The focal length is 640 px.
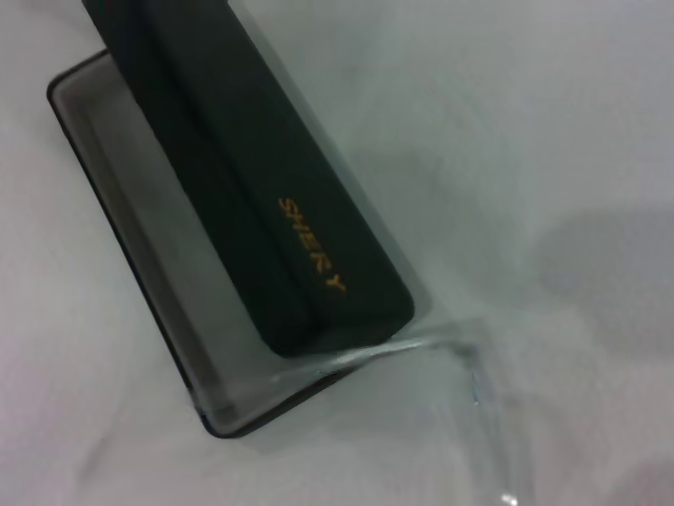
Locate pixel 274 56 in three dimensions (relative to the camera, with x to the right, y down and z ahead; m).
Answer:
(-0.027, -0.076, 0.245)

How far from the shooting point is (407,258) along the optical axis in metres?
0.23

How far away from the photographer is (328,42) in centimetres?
23.9

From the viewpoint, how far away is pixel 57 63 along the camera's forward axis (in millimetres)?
263

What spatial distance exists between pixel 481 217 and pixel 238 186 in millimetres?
88

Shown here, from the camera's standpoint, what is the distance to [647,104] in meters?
0.22

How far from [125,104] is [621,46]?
18.8 centimetres

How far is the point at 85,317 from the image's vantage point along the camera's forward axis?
0.24 meters

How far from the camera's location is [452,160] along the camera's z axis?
22.7 centimetres

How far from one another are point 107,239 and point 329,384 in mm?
102

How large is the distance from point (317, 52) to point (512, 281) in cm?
11.0

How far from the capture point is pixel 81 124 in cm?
25.9

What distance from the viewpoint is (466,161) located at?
0.22m

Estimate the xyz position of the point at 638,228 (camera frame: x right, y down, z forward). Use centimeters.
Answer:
(9.9, -0.9, 21.5)

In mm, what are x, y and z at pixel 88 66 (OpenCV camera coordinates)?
(-103, -76, 260)

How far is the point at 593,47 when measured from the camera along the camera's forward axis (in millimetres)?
227

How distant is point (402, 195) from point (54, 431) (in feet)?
0.50
